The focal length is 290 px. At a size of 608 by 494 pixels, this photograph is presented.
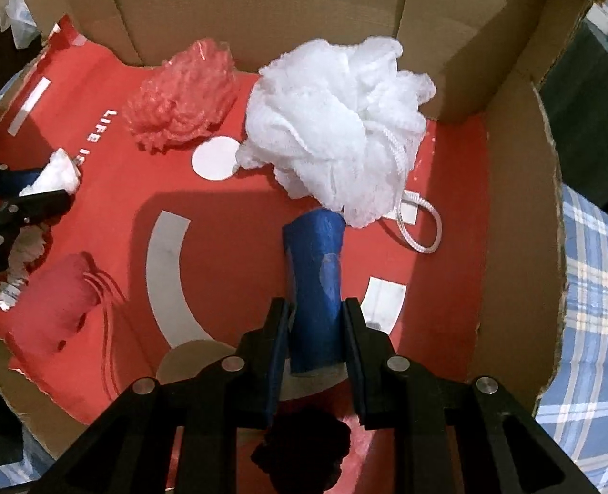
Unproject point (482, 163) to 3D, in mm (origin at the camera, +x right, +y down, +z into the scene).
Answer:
(100, -46, 137)

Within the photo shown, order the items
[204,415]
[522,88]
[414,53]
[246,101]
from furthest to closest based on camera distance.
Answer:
[246,101] → [414,53] → [522,88] → [204,415]

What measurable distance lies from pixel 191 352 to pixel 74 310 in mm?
70

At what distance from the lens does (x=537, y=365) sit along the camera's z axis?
0.063m

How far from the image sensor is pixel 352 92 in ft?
0.350

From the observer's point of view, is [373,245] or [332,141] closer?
[332,141]

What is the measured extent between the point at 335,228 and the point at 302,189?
28 mm

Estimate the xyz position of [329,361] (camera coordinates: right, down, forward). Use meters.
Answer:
(0.010, 0.044, 0.107)

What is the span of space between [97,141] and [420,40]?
0.232m

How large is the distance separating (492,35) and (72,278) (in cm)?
25.3

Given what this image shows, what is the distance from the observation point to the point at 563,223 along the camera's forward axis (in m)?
0.070

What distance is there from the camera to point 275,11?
0.438 ft

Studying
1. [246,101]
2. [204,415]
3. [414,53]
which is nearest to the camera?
[204,415]

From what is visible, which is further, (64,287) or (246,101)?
(246,101)

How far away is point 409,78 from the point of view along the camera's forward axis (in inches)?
4.67

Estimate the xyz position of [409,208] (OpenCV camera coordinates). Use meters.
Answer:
(0.058, -0.021, 0.155)

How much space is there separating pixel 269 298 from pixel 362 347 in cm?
6.8

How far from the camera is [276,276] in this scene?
0.145 m

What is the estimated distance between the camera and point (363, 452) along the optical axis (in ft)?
0.376

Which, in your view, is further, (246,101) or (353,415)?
(246,101)

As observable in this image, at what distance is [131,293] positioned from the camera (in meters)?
0.139

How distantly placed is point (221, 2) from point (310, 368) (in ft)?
0.690

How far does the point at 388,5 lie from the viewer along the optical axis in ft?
0.363
